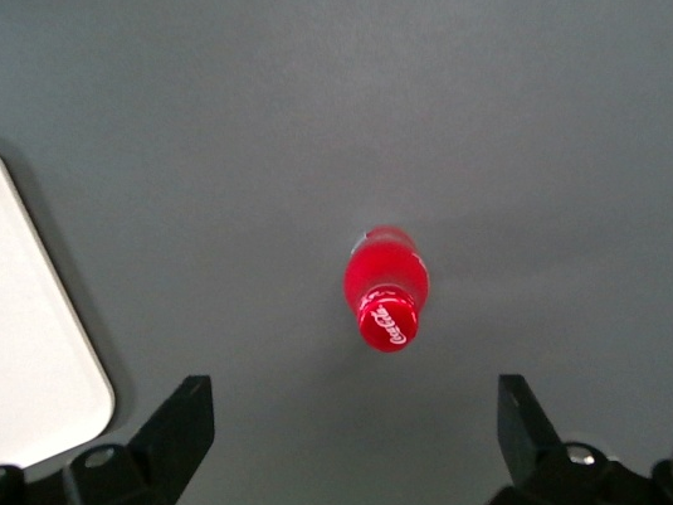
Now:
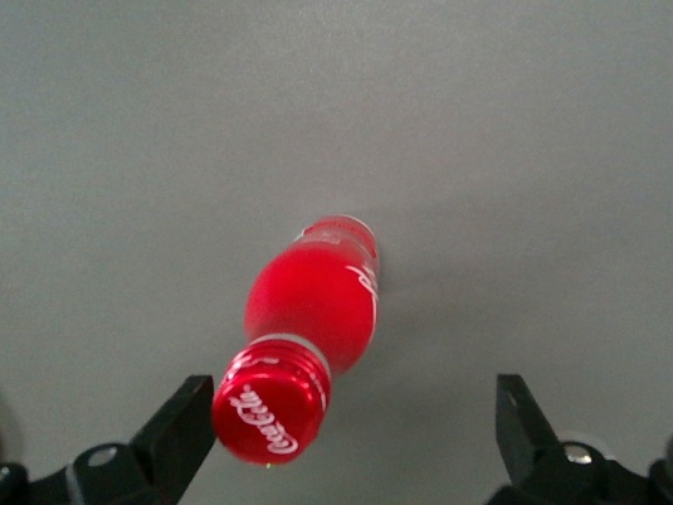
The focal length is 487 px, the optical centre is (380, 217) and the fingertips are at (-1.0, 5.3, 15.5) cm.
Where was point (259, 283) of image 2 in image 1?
[349, 269]
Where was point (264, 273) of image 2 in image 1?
[350, 262]
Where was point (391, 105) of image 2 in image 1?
[427, 132]
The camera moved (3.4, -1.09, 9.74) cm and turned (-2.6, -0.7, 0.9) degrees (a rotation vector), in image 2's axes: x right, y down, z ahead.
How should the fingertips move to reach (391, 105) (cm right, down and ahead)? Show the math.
Match in image 1: (427, 132)
Lens distortion: small
With the camera's turn undone = (427, 132) rotated by (2.6, 0.7, -0.9) degrees = (432, 108)
Shift in x = 432 - 391 = 41 px
Pixels from centre = 432 - 380 = 52 px
Depth = (focal length · move right - pixels from centre · move ahead) / shift = (487 · 3.4 - 52 · 9.74) / 41 = (1655.8 - 506.48) / 41 = 1149.32 / 41 = 28.0 cm
Right of the camera = (x - centre x) · depth / focal length = (391 - 380) · 28.0 / 487 = 0.6 cm
Down from the camera = (y - centre y) · depth / focal length = (105 - 217) · 28.0 / 487 = -6.4 cm
Offset = (right, down, depth) - fingertips = (0.6, -6.4, 28.0) - (-1.0, 5.3, 15.5) = (1.6, -11.7, 12.5) cm
Between the fingers? no
